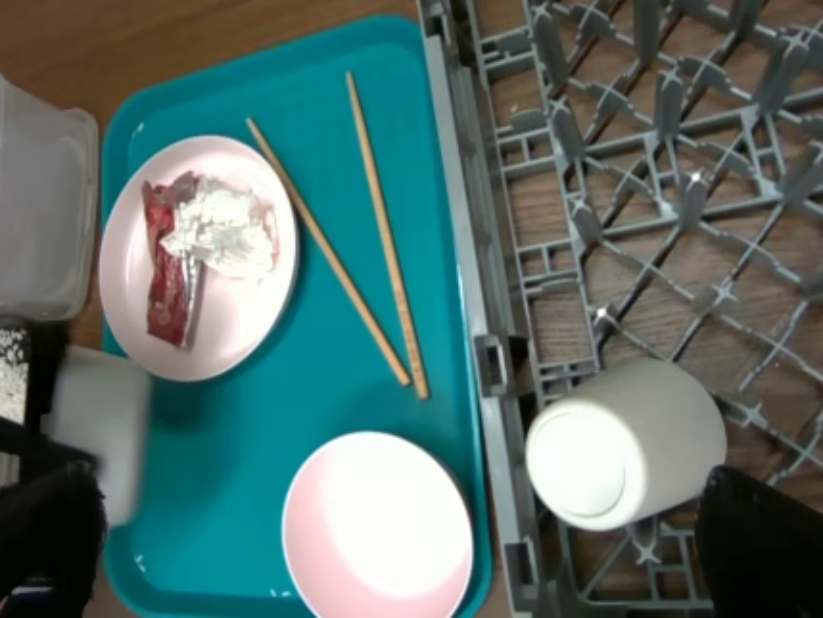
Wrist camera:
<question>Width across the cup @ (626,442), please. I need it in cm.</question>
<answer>6.1</answer>
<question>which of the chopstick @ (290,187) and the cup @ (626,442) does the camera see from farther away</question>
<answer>chopstick</answer>
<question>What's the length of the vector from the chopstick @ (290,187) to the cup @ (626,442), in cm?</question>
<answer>30.2</answer>
